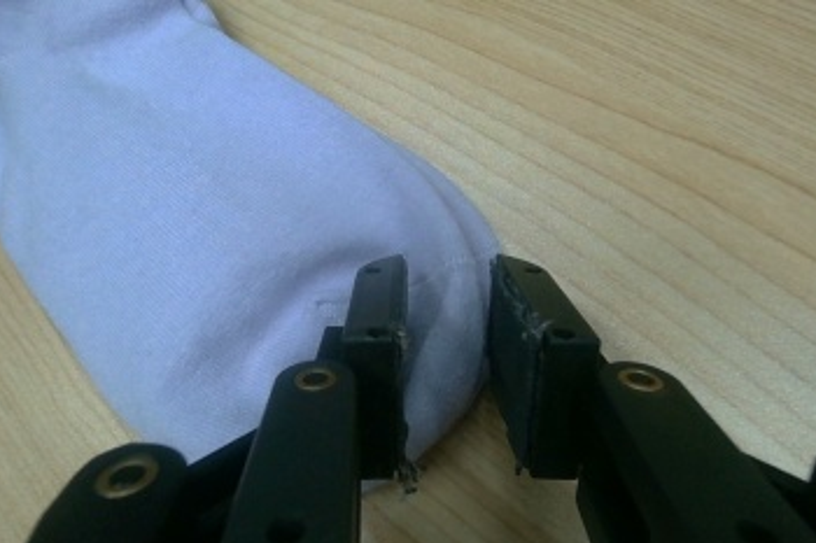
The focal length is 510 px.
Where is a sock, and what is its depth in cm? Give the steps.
Location: (190, 196)
Edge pixels: (77, 356), (279, 73)
Span in pixels = √((279 - 77)² + (356 - 73)²) = 348 px
Physical span ≈ 8.0 cm
Distance from the camera = focal length × physical span / span in pixels = 510 × 8.0 / 348 = 11.7 cm
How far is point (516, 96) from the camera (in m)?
0.14
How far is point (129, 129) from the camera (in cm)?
12.0
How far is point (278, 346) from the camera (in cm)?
9.5
